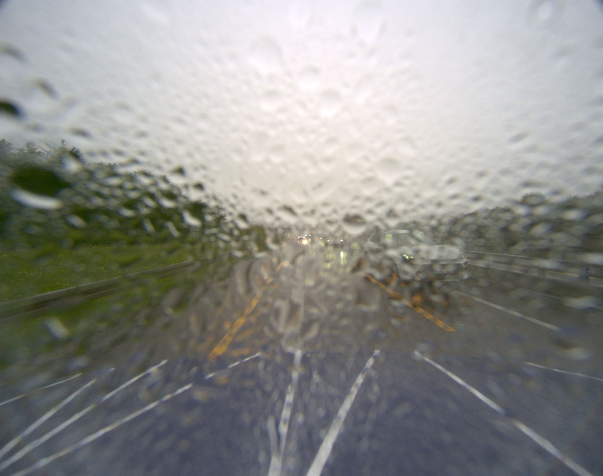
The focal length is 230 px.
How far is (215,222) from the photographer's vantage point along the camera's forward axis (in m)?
51.4

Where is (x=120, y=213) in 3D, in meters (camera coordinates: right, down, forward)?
(-24.91, -3.39, 31.09)

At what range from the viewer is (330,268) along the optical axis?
35.2ft

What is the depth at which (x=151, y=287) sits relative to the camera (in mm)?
5510

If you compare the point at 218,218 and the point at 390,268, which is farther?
the point at 218,218

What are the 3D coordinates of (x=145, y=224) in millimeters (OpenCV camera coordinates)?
(-24498, -2044, 35452)

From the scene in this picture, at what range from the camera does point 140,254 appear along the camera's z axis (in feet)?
58.5

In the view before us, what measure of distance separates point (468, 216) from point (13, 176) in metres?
75.7

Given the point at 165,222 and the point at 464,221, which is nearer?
the point at 165,222

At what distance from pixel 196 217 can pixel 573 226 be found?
59.5m

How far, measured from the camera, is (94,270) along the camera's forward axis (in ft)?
30.4

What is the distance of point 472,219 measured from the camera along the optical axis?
161 ft

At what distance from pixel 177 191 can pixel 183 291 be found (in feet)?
133

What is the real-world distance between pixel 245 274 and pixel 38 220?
27430mm

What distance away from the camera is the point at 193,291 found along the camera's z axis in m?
7.13

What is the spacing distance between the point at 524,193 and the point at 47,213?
224 ft

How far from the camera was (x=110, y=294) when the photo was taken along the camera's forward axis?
446 centimetres

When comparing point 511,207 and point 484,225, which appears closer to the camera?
point 511,207

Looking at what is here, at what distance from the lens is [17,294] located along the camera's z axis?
22.5 feet

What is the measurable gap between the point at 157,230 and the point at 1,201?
1623cm

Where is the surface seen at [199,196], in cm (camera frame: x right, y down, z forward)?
(-2095, -836, 4623)

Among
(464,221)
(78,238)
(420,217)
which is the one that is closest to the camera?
(420,217)

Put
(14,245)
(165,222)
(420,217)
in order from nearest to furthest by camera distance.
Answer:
(420,217), (14,245), (165,222)
